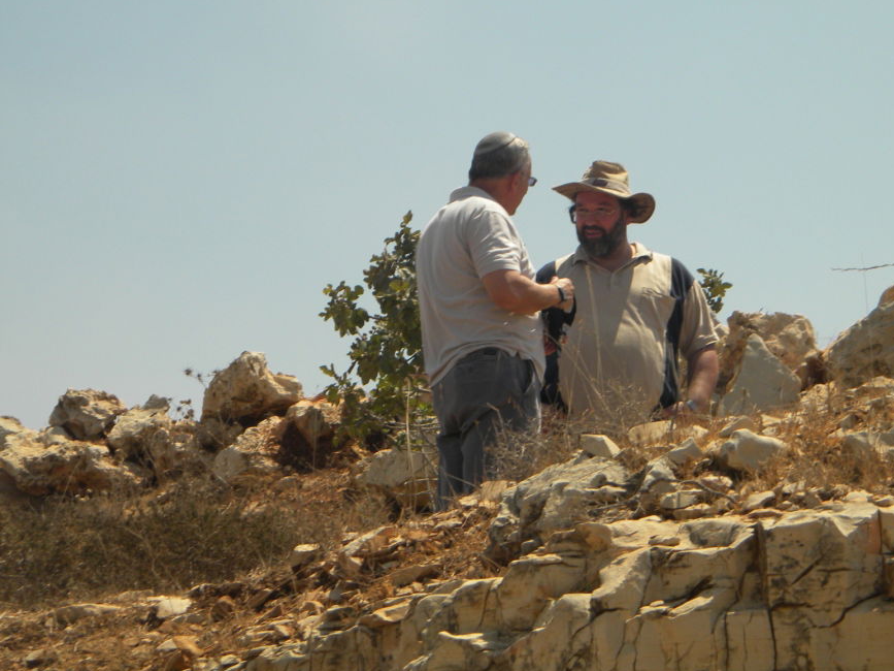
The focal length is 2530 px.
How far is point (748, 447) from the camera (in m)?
7.235
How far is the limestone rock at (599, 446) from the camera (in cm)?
740.0
